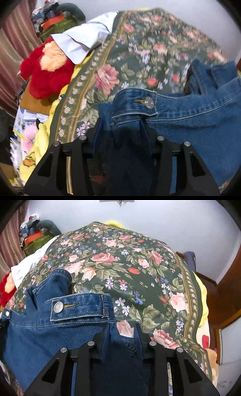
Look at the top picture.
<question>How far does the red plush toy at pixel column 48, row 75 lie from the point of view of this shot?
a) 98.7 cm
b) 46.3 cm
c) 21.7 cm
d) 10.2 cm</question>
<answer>c</answer>
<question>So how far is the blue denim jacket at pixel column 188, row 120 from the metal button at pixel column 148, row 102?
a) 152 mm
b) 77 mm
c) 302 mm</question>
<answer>b</answer>
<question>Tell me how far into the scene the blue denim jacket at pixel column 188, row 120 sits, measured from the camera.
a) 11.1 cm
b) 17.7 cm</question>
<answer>a</answer>
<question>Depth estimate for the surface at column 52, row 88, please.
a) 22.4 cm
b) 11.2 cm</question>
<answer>a</answer>
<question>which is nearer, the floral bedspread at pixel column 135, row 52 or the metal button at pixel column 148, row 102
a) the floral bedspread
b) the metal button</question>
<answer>b</answer>
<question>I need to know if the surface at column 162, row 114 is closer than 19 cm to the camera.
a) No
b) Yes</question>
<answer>b</answer>
